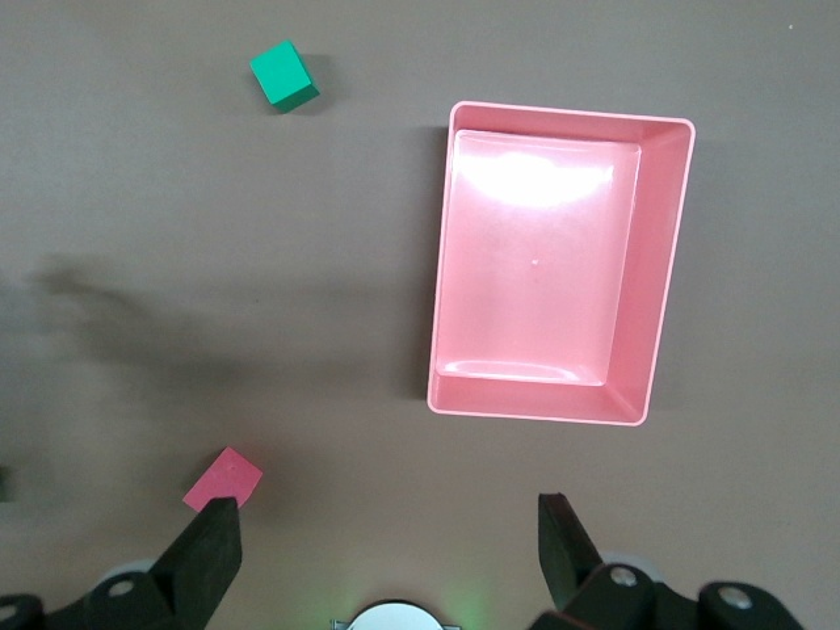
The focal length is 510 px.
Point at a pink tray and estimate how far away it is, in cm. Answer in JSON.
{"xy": [565, 200], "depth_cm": 60.5}
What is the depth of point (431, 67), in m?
0.577
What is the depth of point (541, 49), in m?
0.572
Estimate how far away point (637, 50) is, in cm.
57.2
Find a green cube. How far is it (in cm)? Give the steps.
Pixel: (281, 72)
Opposite edges: (262, 89), (305, 66)
Span in the image = √((305 - 262)² + (89 - 66)²) = 49 px
True span ≈ 5.1 cm
Depth = focal length · true span / span in the image = 510 · 5.1 / 49 = 53.1 cm
